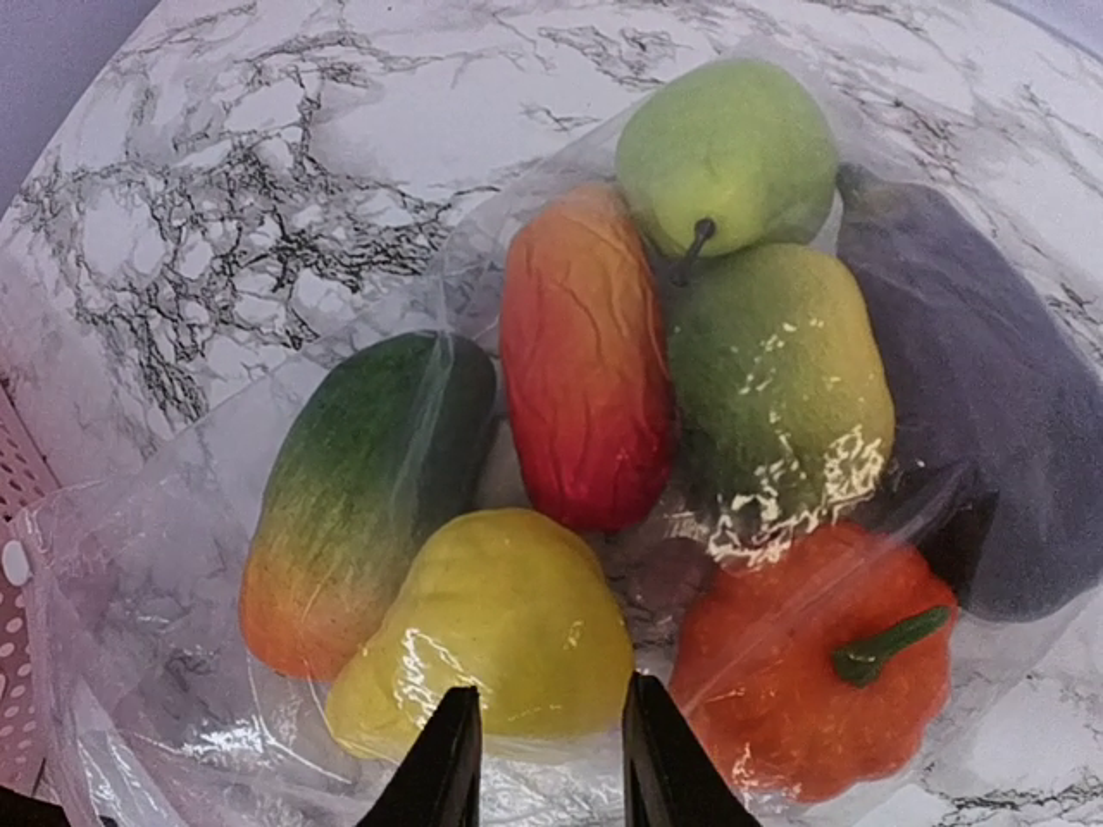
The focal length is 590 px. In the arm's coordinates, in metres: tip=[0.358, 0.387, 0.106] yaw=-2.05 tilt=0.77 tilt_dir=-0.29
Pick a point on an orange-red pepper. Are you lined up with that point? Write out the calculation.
Orange-red pepper: at (810, 684)
Where the gripper would land if lowered straight down: (572, 679)
Offset right in the image: about 0.056 m
Offset up in the image: about -0.007 m
Image right, in the arm's axes = (cos(yaw), sin(yaw)) = (cos(-2.05), sin(-2.05)) = (-0.461, -0.887)
Image up, in the arm's axes = (-sin(yaw), cos(yaw)) = (0.887, -0.461)
Move = offset right * image right + offset up * image up = 0.056 * (-0.461, -0.887) + (-0.007) * (0.887, -0.461) = (-0.032, -0.046) m
New position = tip + move = (0.358, 0.387) + (-0.032, -0.046) = (0.326, 0.341) m
Length of the move = sqrt((-0.032)^2 + (-0.046)^2) = 0.056 m
Lined up (within 0.02 m)? 0.056 >= 0.02, so no
